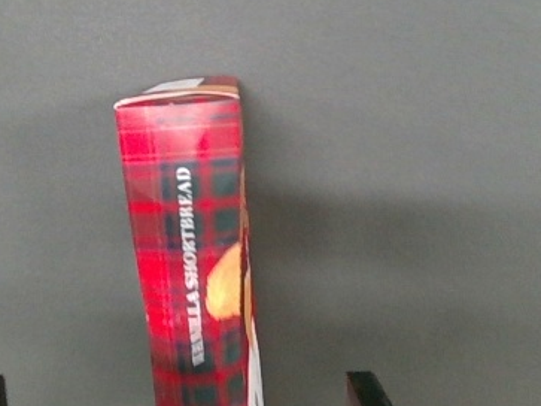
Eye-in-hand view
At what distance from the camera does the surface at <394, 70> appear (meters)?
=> 0.285 m.
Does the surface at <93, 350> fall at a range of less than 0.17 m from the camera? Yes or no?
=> No.
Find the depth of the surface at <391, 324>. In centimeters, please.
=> 31.8 cm.
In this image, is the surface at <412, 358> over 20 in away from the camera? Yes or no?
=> No.
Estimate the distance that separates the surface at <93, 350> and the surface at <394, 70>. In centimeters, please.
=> 21.3 cm.
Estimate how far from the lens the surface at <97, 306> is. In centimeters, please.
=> 30.2 cm.
